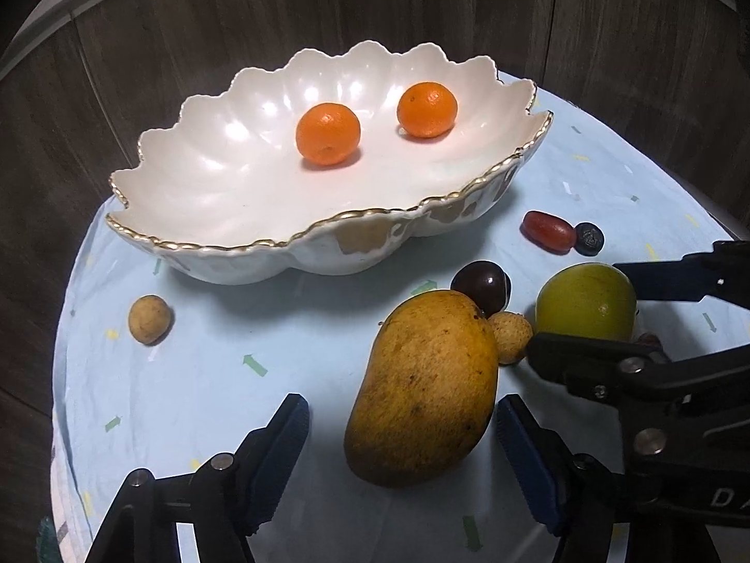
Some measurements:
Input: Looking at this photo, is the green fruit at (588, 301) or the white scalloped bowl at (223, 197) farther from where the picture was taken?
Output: Of the green fruit at (588, 301) and the white scalloped bowl at (223, 197), the more distant from the viewpoint is the white scalloped bowl.
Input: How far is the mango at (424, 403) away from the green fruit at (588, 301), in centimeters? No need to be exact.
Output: Between the mango at (424, 403) and the green fruit at (588, 301), the distance is 7 cm.
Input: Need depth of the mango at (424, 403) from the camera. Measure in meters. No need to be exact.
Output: The depth of the mango at (424, 403) is 0.10 m.
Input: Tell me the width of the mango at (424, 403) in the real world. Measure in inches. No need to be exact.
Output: Width-wise, the mango at (424, 403) comes in at 2 in.
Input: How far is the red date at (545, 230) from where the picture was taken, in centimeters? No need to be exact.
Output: The red date at (545, 230) is at a depth of 16 cm.
